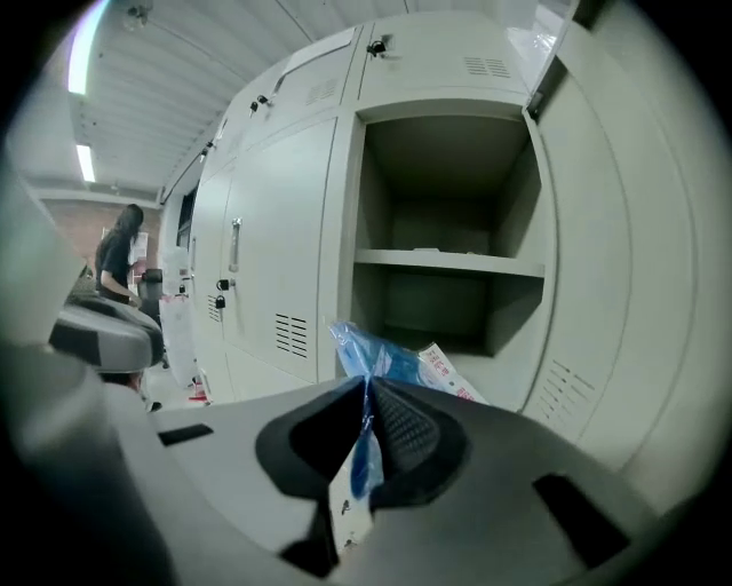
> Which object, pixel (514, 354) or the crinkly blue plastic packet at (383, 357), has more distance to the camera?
pixel (514, 354)
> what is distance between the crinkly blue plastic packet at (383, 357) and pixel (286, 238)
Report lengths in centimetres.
roughly 22.1cm
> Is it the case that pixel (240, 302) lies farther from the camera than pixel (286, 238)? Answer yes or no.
yes
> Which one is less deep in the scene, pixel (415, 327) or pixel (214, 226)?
pixel (214, 226)
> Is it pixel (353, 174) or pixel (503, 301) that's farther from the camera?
pixel (503, 301)
